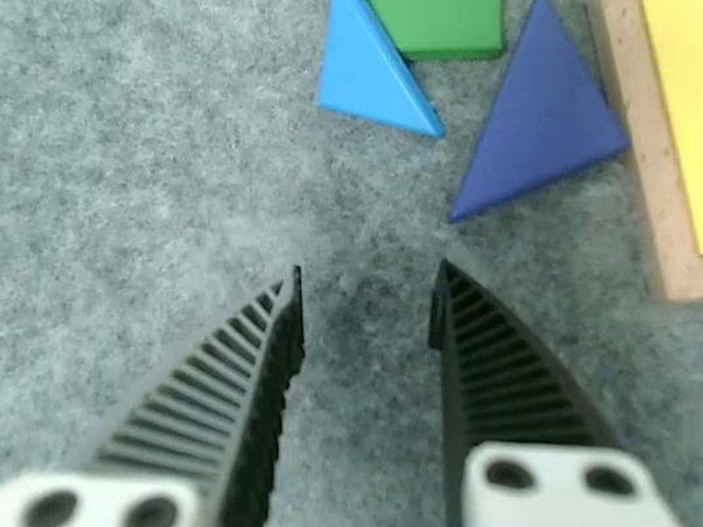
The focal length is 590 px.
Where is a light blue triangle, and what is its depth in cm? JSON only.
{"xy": [368, 81], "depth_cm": 15.1}
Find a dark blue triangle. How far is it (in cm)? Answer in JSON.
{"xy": [551, 126], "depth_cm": 14.8}
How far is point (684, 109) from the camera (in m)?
0.149
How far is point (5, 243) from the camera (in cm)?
16.2
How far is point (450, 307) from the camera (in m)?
0.117
